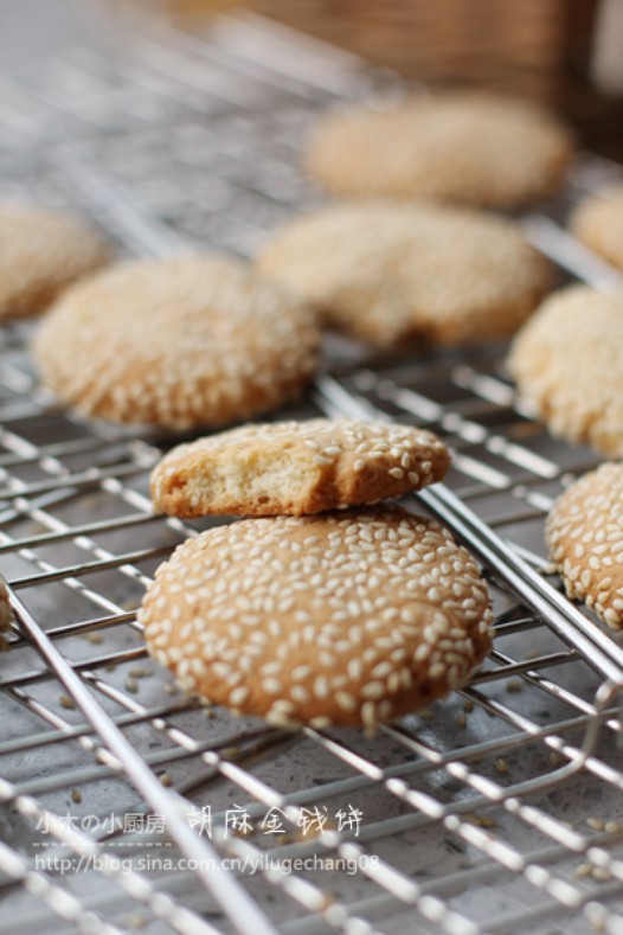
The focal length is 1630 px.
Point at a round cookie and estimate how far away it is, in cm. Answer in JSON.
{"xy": [321, 616], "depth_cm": 24.9}
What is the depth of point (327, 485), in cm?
26.8
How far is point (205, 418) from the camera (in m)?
0.33
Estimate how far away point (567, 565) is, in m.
0.28
